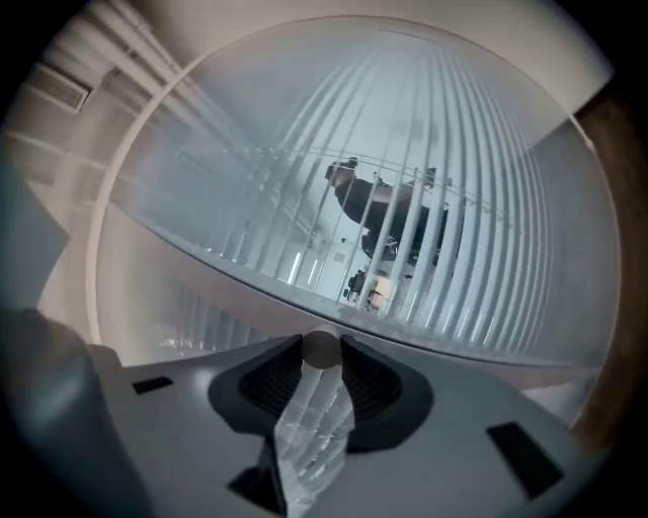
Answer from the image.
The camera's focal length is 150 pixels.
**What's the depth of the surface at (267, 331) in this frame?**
126 mm

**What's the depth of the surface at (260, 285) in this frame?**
141 mm

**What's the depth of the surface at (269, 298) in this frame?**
128 mm

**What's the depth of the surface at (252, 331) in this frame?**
144 mm

